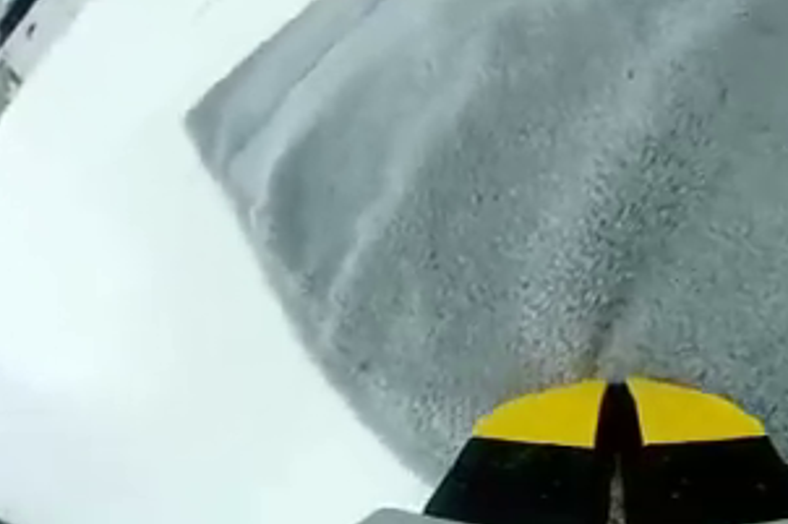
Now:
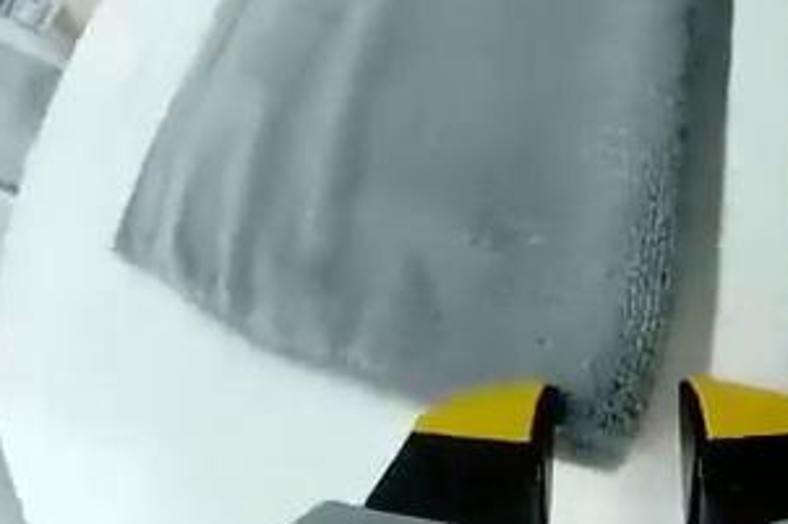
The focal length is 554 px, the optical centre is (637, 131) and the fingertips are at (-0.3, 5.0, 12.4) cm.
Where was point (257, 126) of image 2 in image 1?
[455, 99]
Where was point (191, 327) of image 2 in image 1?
[242, 277]
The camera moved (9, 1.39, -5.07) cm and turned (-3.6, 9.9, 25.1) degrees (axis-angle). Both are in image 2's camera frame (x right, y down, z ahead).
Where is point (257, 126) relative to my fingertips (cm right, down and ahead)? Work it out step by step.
Match in image 1: (455, 99)
Lens distortion: too large to triangulate
Depth by eye: about 22.5 cm
Right of the camera: about -18.6 cm
Down from the camera: about -0.3 cm
From the fingertips = (right, down, depth) - fingertips = (-18.6, -0.3, 22.5) - (-0.3, 5.0, 12.4) = (-18.3, -5.3, 10.1) cm
Would closing now pinch that exact spot? no
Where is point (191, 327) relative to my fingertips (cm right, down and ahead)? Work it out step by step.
Match in image 1: (242, 277)
Lens distortion: noticeable, but triangulation still works here
With the camera's turn undone = (242, 277) rotated by (3.6, -9.9, -25.1) degrees = (203, 451)
Shift in y = 451 - 327 = 124 px
Pixels from centre = 451 - 131 = 320 px
Depth = (focal length * move down - pixels from centre * move ahead) / shift = (554 * 1.39 - 320 * (-5.07)) / 124 = (770.06 - (-1622.4)) / 124 = 2392.46 / 124 = 19.3 cm
Right of the camera: about -21.9 cm
Down from the camera: about 9.6 cm
From the fingertips = (right, down, depth) - fingertips = (-21.9, 9.6, 19.3) - (-0.3, 5.0, 12.4) = (-21.6, 4.6, 6.9) cm
Would closing now pinch that exact spot? no
